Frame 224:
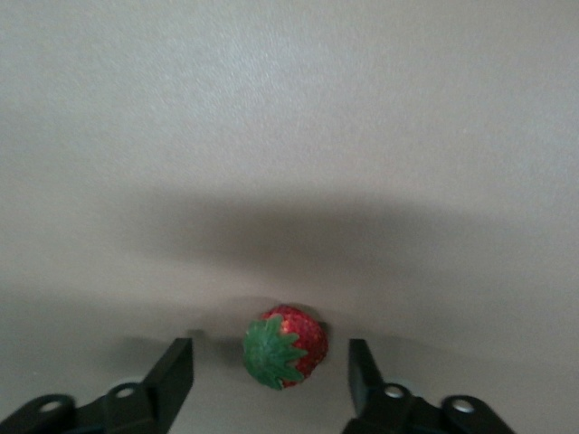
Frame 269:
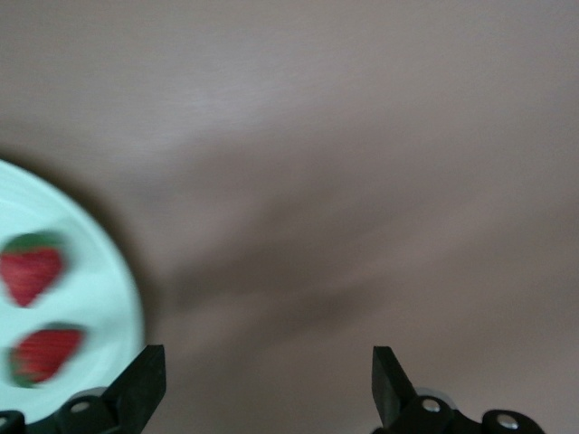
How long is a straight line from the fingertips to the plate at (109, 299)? approx. 11.4 centimeters
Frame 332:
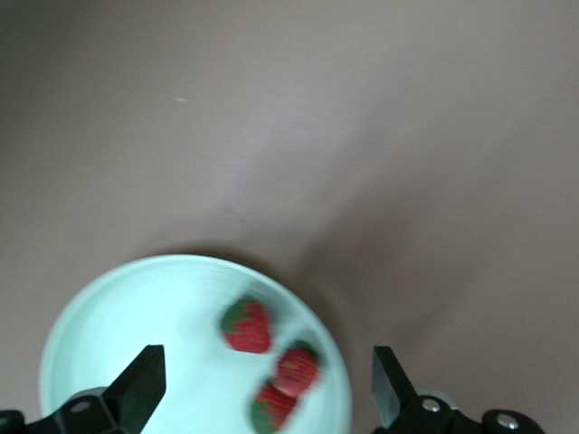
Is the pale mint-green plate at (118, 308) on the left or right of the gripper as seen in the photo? left
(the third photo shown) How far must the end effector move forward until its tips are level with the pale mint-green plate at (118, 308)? approx. 7.1 centimeters
